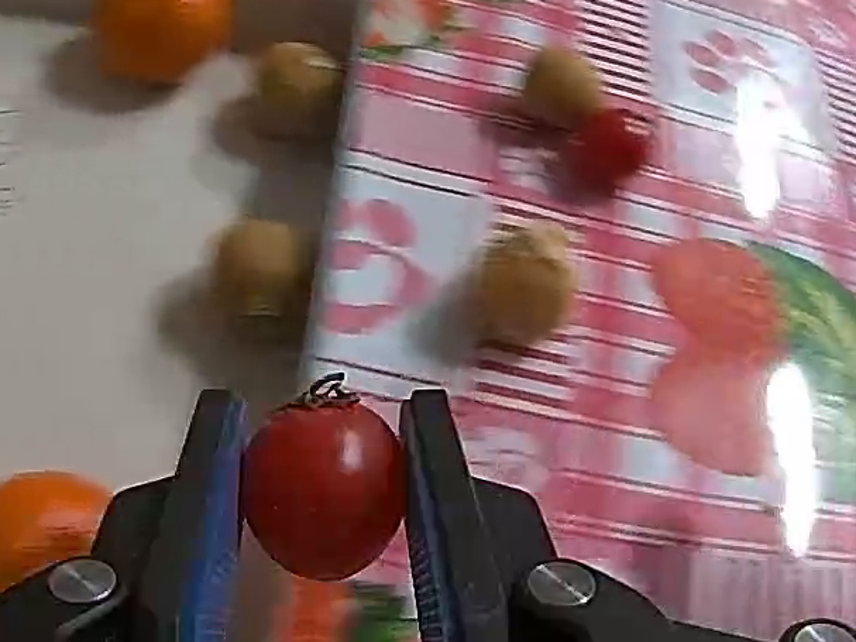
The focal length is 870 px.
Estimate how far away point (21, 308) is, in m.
0.20
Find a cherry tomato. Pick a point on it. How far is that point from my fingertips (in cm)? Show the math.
Where the fingertips would meet: at (322, 420), depth: about 13.1 cm
Cherry tomato: at (319, 486), depth: about 11.1 cm
Ahead = object depth - fingertip depth = 11.1 - 13.1 = -2.0 cm
Right of the fingertips: about 0.0 cm
Down from the fingertips: about 0.4 cm
Straight-line distance = sqrt(ahead^2 + right^2 + down^2) = sqrt((-2.0)^2 + 0.0^2 + 0.4^2) = 2.0 cm
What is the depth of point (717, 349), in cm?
22.0
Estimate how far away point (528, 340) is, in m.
0.21
